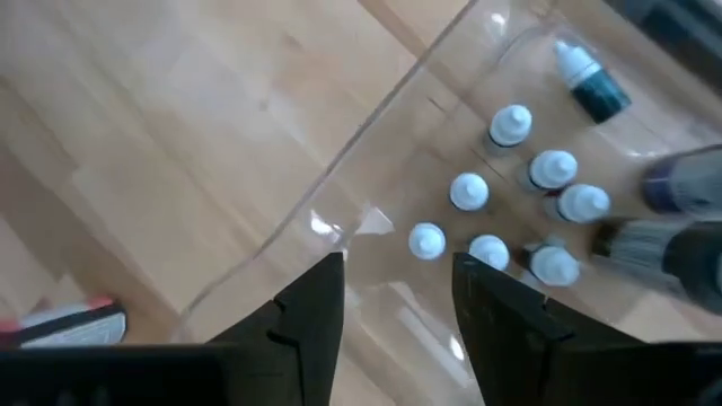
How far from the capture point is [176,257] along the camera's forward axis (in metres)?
0.241

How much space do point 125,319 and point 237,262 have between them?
0.298ft

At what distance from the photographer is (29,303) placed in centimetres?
26.0

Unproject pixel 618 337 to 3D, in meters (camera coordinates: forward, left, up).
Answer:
(0.059, -0.042, -0.022)

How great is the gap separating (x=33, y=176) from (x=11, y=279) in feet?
0.250

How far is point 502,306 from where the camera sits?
0.237ft

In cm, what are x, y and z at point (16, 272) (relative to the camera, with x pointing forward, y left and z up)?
(26.3, 25.2, -4.9)

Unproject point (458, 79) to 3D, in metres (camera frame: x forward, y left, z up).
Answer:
(0.213, -0.056, 0.073)

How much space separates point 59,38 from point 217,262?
20.5 centimetres

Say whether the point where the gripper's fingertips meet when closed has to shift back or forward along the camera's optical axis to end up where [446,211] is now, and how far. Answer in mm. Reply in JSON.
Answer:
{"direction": "forward", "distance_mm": 102}

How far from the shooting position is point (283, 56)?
0.232m

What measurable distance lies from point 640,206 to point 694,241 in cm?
7.8

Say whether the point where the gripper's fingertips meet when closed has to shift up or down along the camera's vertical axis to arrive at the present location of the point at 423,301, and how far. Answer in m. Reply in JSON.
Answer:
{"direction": "down", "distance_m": 0.038}

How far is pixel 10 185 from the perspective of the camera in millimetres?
266

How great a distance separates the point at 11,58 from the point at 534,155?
1.224 ft

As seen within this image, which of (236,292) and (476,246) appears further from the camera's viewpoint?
(236,292)

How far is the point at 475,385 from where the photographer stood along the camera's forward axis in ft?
0.677

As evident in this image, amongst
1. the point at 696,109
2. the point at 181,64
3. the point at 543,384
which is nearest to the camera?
the point at 543,384

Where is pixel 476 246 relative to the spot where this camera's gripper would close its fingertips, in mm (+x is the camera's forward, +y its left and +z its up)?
(61, -42, -1)

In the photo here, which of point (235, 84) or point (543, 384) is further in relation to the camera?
point (235, 84)

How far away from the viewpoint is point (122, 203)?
250mm

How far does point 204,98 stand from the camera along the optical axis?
0.241 metres

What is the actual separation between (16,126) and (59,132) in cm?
3.8

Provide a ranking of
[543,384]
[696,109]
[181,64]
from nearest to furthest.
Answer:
[543,384], [696,109], [181,64]

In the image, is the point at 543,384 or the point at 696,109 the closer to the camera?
the point at 543,384

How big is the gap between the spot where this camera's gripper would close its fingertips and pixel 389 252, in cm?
10.8

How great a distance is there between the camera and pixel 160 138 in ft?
0.807
